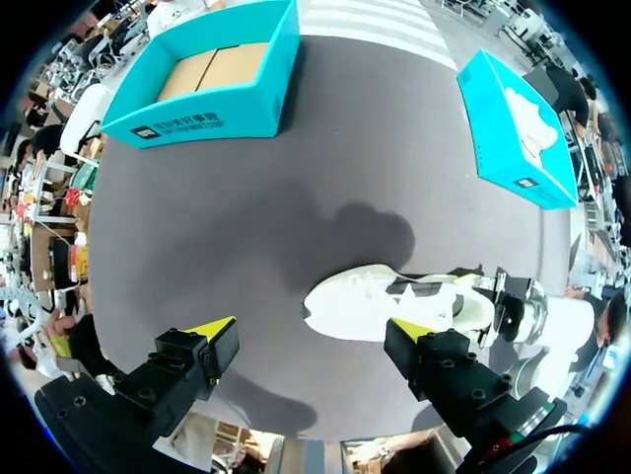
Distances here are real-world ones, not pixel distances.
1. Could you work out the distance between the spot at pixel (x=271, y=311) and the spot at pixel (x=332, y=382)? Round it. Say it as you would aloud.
Seven inches.
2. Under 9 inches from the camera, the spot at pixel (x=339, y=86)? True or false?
False.
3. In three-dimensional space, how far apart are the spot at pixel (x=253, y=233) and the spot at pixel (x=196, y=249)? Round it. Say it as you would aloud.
Five inches.
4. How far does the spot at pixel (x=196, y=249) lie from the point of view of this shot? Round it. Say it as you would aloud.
Thirteen inches.
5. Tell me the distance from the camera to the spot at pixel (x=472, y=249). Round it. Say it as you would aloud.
Thirteen inches.
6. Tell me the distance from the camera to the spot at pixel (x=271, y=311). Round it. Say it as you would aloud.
Thirteen inches.
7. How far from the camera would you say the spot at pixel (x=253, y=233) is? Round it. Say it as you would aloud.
Thirteen inches.
